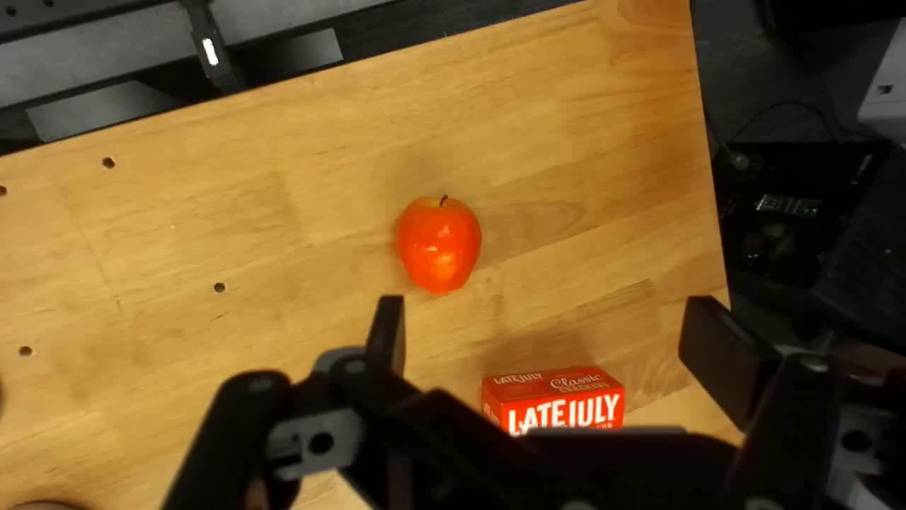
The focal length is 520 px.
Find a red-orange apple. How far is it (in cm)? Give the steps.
Position in the image: (439, 245)
Opposite edges: (414, 285), (457, 200)
Apparent span = sqrt((457 - 414)^2 + (285 - 200)^2) = 95 px
True span ≈ 8.3 cm
Distance = focal length * true span / apparent span = 520 * 8.3 / 95 = 45.4 cm
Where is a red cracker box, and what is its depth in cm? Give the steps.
Position in the image: (559, 401)
Opposite edges: (482, 405), (626, 395)
Apparent span = sqrt((626 - 482)^2 + (405 - 395)^2) = 144 px
True span ≈ 14.7 cm
Distance = focal length * true span / apparent span = 520 * 14.7 / 144 = 53.1 cm
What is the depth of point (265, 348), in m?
0.48
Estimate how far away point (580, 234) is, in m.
0.55
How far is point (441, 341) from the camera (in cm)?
52.8
